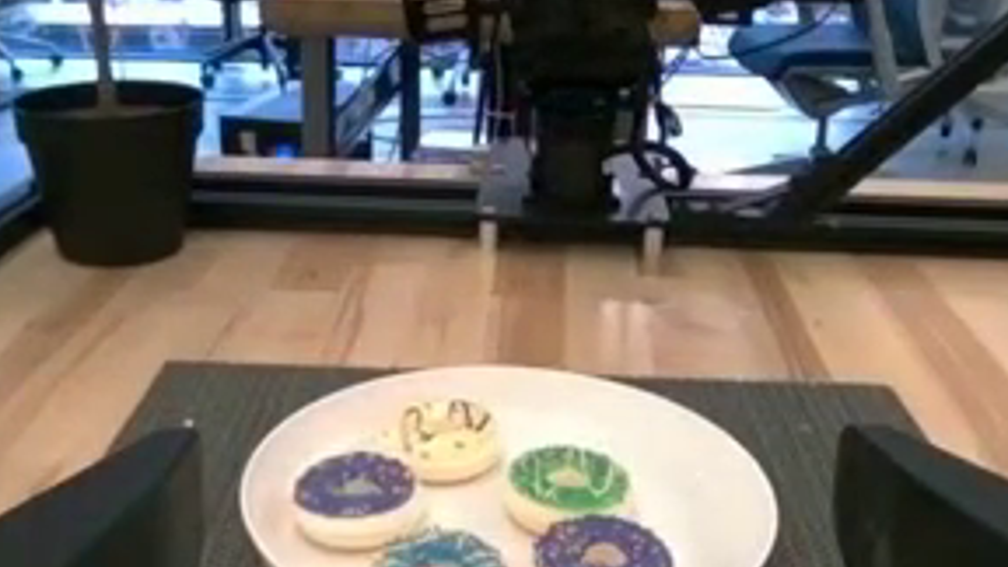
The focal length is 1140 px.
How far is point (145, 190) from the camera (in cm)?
70.1
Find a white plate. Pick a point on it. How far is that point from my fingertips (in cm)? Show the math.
Where the fingertips would meet: at (530, 487), depth: about 11.0 cm
White plate: at (701, 481), depth: about 44.7 cm
Forward = object depth - fingertip depth = 44.7 - 11.0 = 33.7 cm
Right of the fingertips: about 9.9 cm
Down from the fingertips: about 5.7 cm
Distance = sqrt(forward^2 + right^2 + down^2) = sqrt(33.7^2 + 9.9^2 + 5.7^2) = 35.6 cm
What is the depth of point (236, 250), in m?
0.74
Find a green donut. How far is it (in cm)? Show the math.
Pixel: (568, 481)
Edges: (512, 479), (628, 479)
Span in pixels = 628 - 512 = 116 px
True span: about 4.4 cm
Depth = focal length * true span / span in pixels = 1140 * 4.4 / 116 = 43.2 cm
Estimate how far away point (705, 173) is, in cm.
82.7
